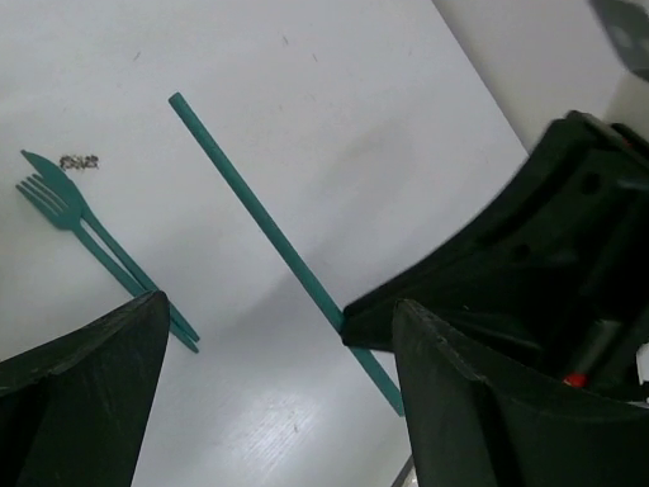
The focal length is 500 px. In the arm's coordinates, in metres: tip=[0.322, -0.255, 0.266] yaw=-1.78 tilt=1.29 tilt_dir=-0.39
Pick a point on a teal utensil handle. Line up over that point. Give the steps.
Teal utensil handle: pixel (88, 241)
Spot straight below the gripper: (102, 378)
Error right in the picture ≈ -0.025 m
Error up in the picture ≈ 0.096 m
Picture right, in the arm's axes = (cos(yaw), sin(yaw)) = (cos(-1.78), sin(-1.78)) = (-0.208, -0.978)
Picture up, in the arm's axes = (-sin(yaw), cos(yaw)) = (0.978, -0.208)
Move = error right × picture right + error up × picture up = -0.025 × (-0.208, -0.978) + 0.096 × (0.978, -0.208) = (0.099, 0.004) m
New position = tip + move = (0.322, -0.255) + (0.099, 0.004) = (0.421, -0.251) m
Distance to move = √(0.099² + 0.004²) = 0.099 m
Already lined up (within 0.02 m)? 0.099 ≥ 0.02, so no
